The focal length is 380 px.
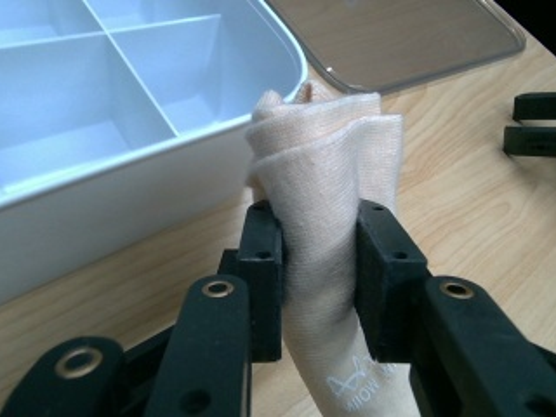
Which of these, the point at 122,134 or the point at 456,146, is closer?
the point at 122,134

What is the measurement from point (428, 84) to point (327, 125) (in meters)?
0.282

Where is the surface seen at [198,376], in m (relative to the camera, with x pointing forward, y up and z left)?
(0.050, -0.023, 0.011)

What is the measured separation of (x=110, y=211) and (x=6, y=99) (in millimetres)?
77

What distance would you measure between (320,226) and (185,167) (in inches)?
2.65

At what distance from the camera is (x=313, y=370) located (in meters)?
0.094

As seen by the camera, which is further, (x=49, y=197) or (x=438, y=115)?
(x=438, y=115)

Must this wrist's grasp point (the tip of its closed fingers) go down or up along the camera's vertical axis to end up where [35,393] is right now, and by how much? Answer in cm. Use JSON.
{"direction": "down", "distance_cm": 1.7}

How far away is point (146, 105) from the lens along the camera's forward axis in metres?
0.156

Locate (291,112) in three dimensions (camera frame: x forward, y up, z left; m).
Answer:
(0.085, 0.022, -0.003)

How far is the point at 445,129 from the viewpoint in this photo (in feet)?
0.993

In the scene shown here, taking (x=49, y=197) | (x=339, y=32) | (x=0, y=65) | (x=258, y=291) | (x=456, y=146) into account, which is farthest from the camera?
(x=339, y=32)

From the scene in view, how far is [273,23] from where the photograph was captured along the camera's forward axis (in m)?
0.166

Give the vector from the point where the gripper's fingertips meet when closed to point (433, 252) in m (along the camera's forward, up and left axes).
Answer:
(0.120, -0.020, -0.087)

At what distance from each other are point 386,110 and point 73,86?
0.700 ft

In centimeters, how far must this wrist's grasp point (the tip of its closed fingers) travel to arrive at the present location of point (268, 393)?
9.0

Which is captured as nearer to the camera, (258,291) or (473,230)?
(258,291)

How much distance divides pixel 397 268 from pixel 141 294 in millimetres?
130

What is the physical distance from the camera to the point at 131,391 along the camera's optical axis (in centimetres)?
6.1

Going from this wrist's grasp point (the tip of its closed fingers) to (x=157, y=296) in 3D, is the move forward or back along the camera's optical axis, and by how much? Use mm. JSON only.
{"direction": "forward", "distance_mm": 56}

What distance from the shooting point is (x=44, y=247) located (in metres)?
0.126

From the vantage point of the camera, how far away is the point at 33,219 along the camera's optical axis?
0.107 meters

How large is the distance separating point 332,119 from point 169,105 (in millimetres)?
156

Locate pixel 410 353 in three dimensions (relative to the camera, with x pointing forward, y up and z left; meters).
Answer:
(0.077, -0.030, -0.027)

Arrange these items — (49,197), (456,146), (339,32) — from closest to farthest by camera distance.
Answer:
(49,197) → (456,146) → (339,32)

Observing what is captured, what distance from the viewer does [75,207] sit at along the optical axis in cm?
11.4

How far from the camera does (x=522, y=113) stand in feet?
1.098
